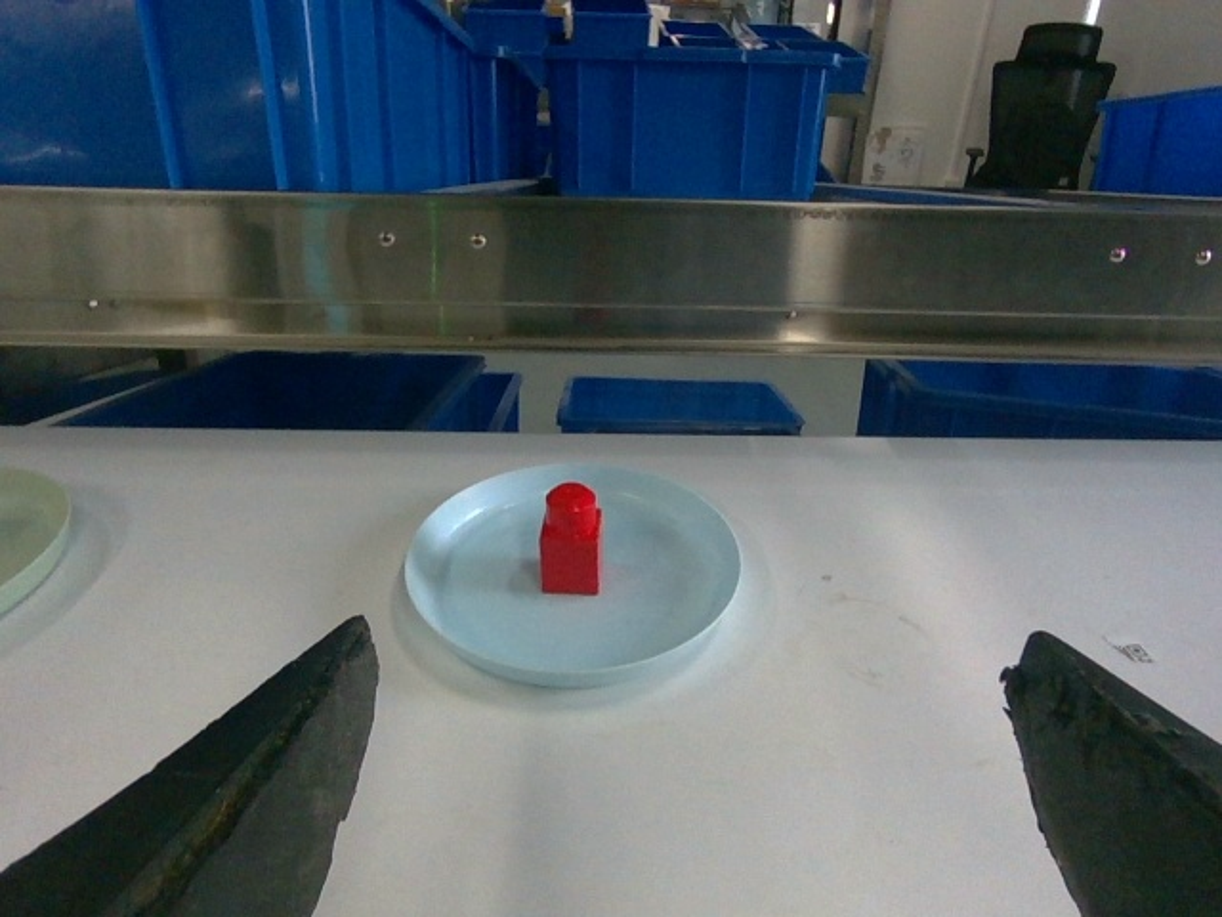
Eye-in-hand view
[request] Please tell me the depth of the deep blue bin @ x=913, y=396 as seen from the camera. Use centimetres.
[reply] About 81.5 centimetres from the camera.
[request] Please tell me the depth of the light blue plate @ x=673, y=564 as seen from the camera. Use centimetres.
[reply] About 43.8 centimetres from the camera.
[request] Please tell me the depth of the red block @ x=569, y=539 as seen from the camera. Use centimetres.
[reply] About 39.5 centimetres from the camera.
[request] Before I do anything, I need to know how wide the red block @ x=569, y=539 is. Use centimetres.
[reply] Looks like 3.1 centimetres.
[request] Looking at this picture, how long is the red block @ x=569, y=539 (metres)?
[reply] Around 0.061 metres, longest side.
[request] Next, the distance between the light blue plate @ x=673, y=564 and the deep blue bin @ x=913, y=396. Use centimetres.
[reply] I'd say 49.5 centimetres.
